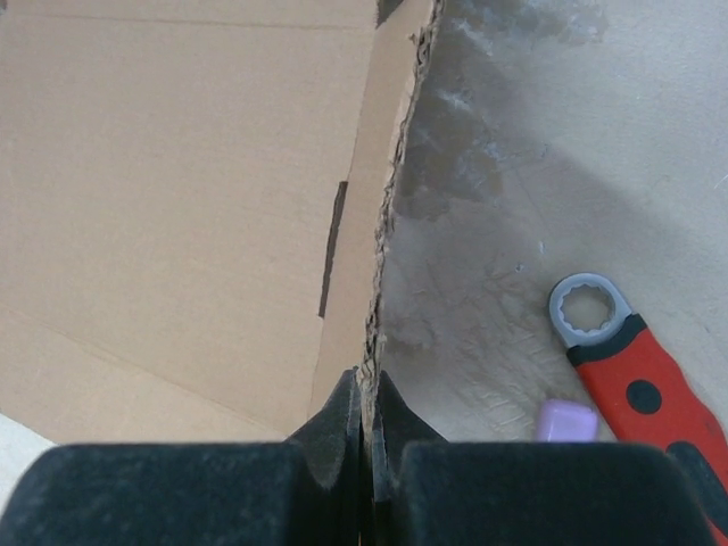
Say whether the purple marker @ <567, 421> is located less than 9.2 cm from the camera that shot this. no
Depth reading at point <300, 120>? ~23.3 cm
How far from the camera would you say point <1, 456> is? ~32.3 cm
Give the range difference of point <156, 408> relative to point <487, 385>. ~3.9 cm
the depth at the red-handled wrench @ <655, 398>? ~19.4 cm
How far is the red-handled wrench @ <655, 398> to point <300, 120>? ~19.5 cm
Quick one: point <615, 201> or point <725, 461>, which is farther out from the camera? point <615, 201>
